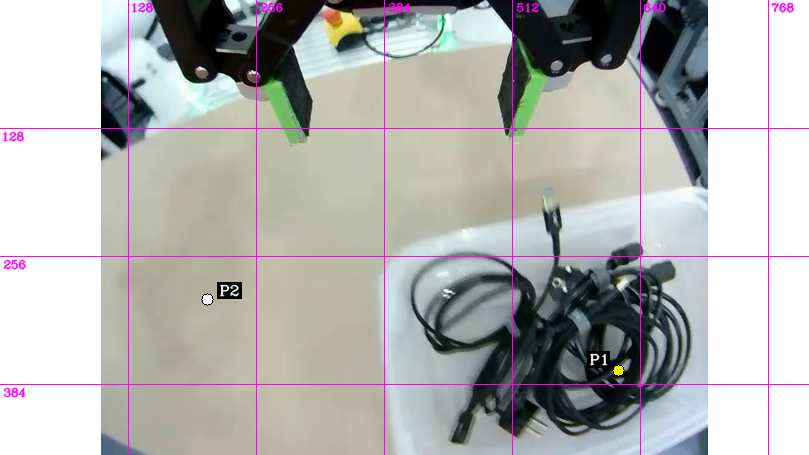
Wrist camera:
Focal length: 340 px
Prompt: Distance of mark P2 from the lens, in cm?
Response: 40.4 centimetres

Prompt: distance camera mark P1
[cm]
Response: 27.5 centimetres

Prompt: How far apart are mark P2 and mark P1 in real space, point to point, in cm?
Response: 49.9 centimetres

